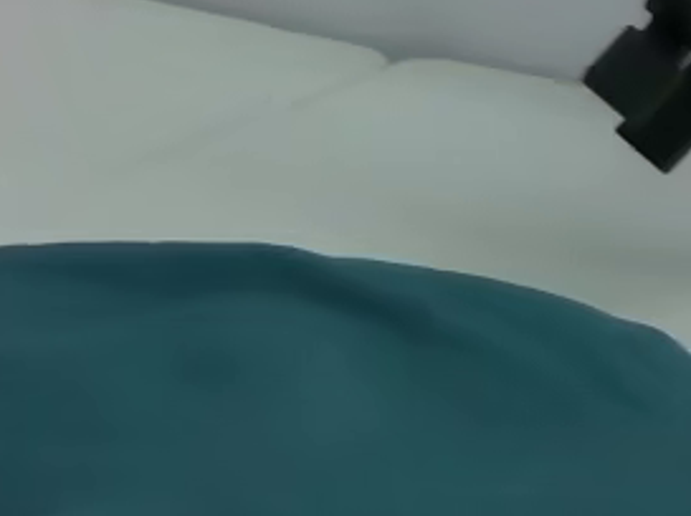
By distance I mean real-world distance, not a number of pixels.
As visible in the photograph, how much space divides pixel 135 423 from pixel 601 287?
0.250 m

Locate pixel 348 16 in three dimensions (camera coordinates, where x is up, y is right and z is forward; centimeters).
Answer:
(12.6, 0.1, 81.4)

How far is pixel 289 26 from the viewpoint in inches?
32.68

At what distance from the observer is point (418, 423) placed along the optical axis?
1.049 feet

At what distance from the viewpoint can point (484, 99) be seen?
734mm

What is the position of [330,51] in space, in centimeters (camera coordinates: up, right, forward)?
(10.6, -0.8, 79.6)

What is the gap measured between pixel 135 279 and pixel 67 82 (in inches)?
13.48

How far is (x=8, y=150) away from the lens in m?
0.608

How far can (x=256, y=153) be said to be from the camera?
63.2 centimetres

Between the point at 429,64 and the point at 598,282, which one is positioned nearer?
the point at 598,282

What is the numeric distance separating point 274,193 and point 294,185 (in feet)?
0.046

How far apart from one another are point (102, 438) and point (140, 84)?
41.7 cm

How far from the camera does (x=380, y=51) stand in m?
0.809

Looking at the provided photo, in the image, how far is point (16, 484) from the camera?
29.7 centimetres

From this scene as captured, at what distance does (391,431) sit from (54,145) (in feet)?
1.104

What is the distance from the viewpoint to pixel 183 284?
0.377 m

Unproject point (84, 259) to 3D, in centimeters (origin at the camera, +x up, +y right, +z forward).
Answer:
(0.0, -6.5, 38.4)

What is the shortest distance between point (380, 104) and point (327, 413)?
40.4 centimetres

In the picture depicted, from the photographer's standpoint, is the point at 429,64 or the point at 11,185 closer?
the point at 11,185

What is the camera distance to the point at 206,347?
34.7 centimetres
